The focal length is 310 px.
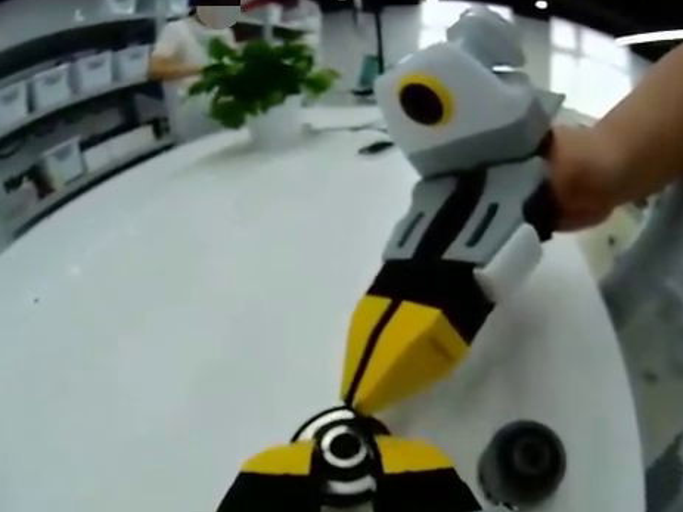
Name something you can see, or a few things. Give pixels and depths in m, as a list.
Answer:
- small metal wheel (345, 444): 0.112 m

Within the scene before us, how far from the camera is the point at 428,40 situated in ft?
13.270

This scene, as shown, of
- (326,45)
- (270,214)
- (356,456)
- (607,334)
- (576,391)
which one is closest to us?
(356,456)

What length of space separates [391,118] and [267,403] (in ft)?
0.535

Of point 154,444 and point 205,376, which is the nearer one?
point 154,444

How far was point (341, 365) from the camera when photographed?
0.172 metres

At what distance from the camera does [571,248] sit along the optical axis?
0.275 meters

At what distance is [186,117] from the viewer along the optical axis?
1576mm

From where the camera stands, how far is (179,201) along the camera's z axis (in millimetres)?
460

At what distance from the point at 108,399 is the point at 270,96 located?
683 millimetres

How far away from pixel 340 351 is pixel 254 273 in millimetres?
114

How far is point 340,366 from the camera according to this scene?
0.171m

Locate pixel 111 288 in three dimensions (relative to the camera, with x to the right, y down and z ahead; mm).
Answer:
(-236, 25, 258)

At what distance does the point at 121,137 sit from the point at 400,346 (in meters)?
2.645

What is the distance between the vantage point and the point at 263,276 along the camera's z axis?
25.4cm

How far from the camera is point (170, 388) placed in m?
0.158

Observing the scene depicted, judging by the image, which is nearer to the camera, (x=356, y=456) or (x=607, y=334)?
(x=356, y=456)

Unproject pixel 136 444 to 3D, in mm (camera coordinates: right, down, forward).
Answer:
(-115, 100, 123)
